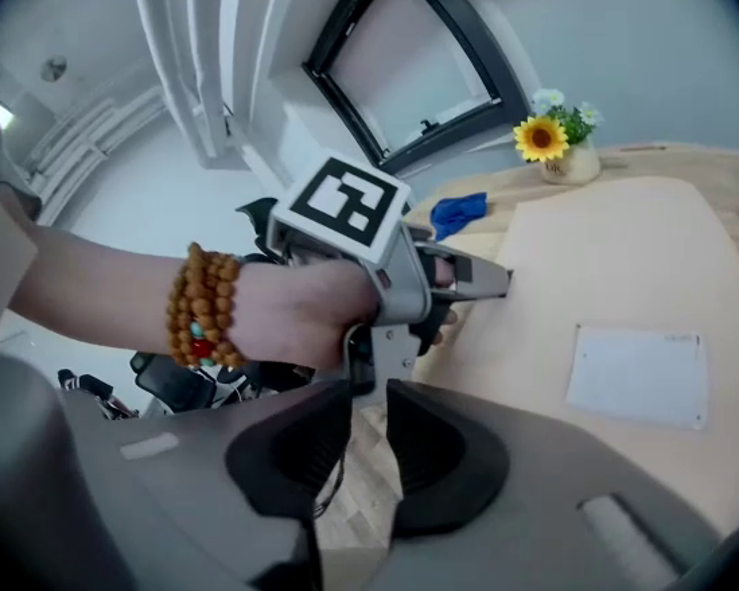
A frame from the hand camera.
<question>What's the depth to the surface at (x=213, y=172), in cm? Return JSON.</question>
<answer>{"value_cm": 144.7}</answer>
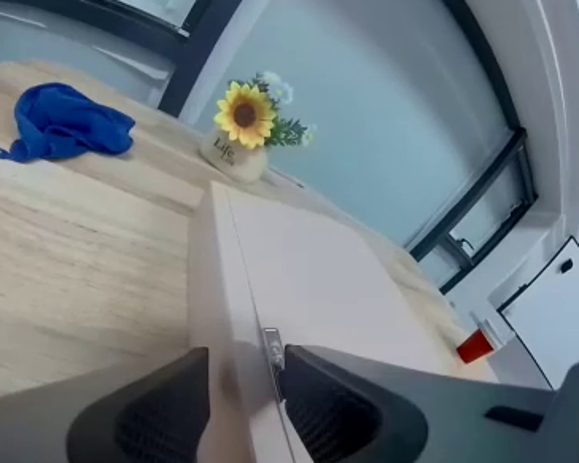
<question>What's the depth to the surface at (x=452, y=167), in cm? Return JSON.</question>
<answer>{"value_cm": 127.7}</answer>
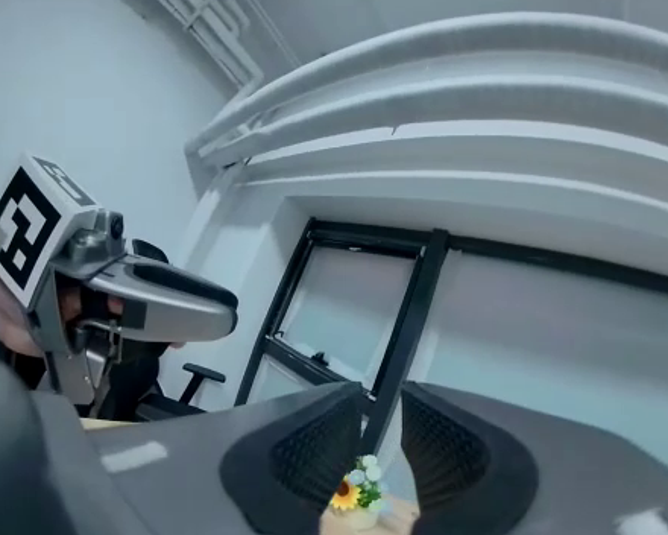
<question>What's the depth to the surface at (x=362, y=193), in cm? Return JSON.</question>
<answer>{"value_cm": 105.5}</answer>
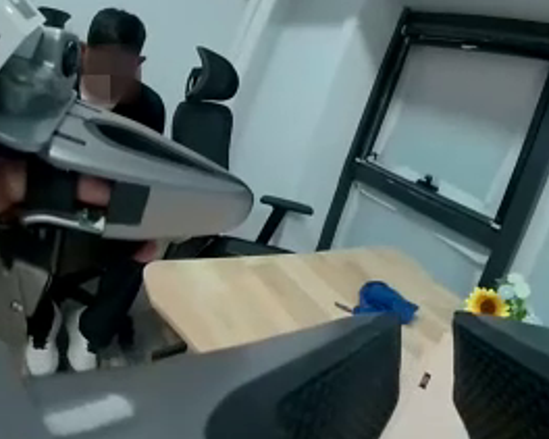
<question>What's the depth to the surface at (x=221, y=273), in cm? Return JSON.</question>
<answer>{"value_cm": 72.6}</answer>
